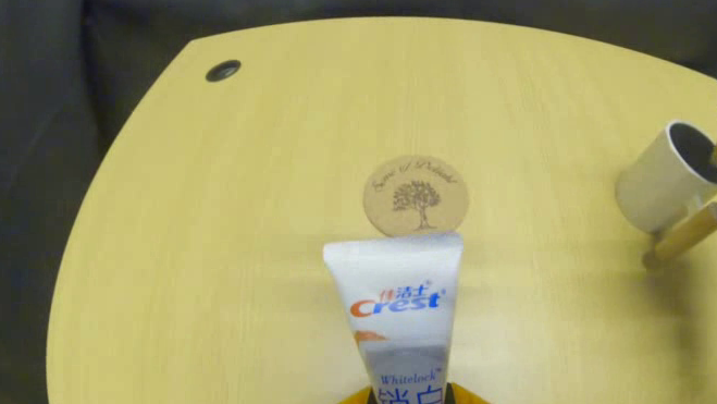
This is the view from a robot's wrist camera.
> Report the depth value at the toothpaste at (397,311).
3.5 inches
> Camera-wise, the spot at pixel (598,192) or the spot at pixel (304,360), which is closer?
the spot at pixel (304,360)
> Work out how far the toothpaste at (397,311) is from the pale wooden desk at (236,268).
9.7 inches
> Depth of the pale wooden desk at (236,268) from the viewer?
11.8 inches
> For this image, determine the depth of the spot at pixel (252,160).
14.9 inches
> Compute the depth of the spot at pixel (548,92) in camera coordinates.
16.0 inches
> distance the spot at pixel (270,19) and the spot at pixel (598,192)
34.4 inches
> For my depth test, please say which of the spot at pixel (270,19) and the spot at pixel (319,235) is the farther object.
the spot at pixel (270,19)
